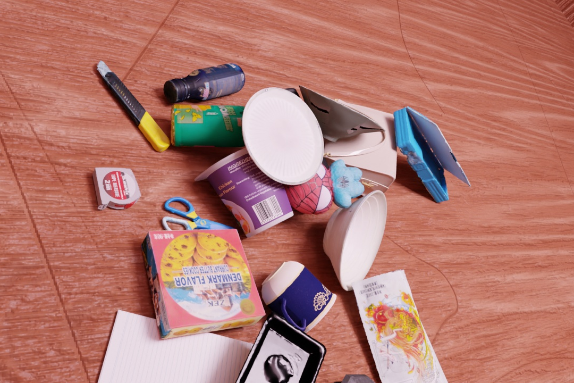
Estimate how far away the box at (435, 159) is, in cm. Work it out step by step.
Endpoints: (393, 115), (448, 196)
True size ≈ 20.2 cm
Size in the image = √((448 − 393)² + (196 − 115)²) = 98 px
Focal length ≈ 490 px
Depth = focal length × true size ÷ size in the image = 490 × 20.2 ÷ 98 = 101.0 cm
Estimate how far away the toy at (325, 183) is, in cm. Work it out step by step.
Endpoints: (286, 192), (362, 174)
True size ≈ 12.7 cm
Size in the image = √((362 − 286)² + (192 − 174)²) = 78 px
Depth = focal length × true size ÷ size in the image = 490 × 12.7 ÷ 78 = 79.8 cm
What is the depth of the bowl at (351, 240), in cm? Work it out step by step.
Endpoints: (379, 190), (345, 290)
True size ≈ 18.0 cm
Size in the image = √((379 − 345)² + (290 − 190)²) = 106 px
Depth = focal length × true size ÷ size in the image = 490 × 18.0 ÷ 106 = 83.2 cm
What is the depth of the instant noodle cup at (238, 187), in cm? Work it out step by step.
Endpoints: (218, 160), (277, 224)
True size ≈ 13.7 cm
Size in the image = √((277 − 218)² + (224 − 160)²) = 87 px
Depth = focal length × true size ÷ size in the image = 490 × 13.7 ÷ 87 = 77.2 cm
